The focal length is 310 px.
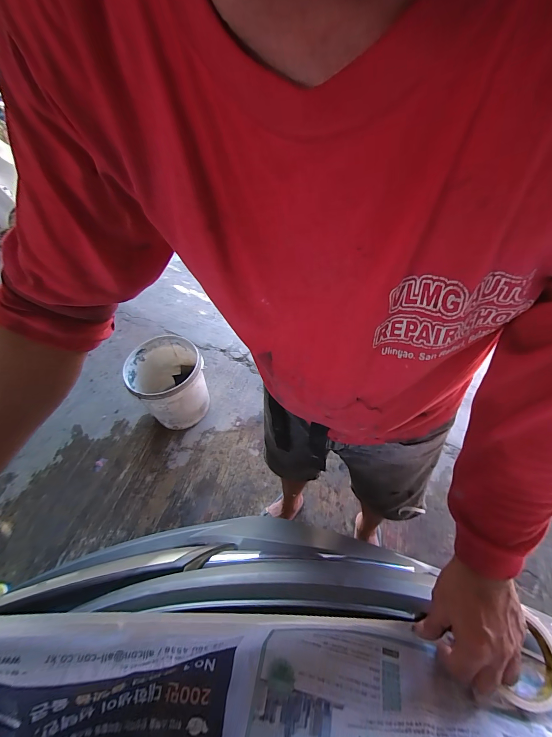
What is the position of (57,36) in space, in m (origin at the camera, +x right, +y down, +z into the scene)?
(-0.126, -0.191, 0.180)

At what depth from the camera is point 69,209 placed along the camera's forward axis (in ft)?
0.81

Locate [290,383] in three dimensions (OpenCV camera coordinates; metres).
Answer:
(0.015, 0.016, 0.343)

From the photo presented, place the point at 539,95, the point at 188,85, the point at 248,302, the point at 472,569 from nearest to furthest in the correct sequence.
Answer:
the point at 539,95
the point at 188,85
the point at 248,302
the point at 472,569

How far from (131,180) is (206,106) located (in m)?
0.10

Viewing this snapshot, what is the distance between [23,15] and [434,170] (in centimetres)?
24.4

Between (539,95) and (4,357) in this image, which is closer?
(539,95)

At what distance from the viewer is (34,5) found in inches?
6.83

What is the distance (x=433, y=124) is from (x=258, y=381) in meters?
1.42

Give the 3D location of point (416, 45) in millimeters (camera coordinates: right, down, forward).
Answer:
(54, -125, 121)

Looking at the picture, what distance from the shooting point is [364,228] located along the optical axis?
184 millimetres

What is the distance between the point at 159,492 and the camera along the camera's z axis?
3.992 ft

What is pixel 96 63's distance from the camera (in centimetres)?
18.7

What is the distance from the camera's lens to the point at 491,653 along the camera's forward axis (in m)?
0.32

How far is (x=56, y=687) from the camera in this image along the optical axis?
1.045 feet

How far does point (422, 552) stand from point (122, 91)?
1.34m

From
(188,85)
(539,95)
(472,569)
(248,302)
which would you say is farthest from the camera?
(472,569)

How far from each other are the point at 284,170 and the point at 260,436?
1253 millimetres

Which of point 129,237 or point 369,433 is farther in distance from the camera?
point 369,433

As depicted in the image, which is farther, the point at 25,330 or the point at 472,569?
the point at 472,569

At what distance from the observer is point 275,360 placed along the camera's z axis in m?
0.33

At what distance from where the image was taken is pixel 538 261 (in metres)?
0.17

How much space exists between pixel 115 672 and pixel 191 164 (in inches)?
19.16
